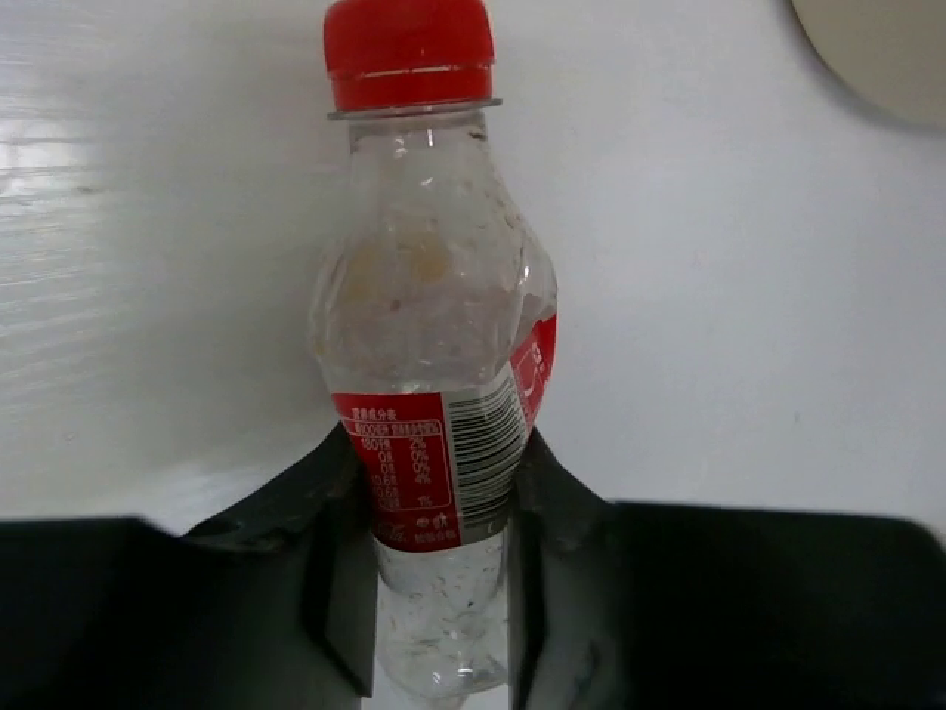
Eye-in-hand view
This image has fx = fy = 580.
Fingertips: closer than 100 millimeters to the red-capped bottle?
Yes.
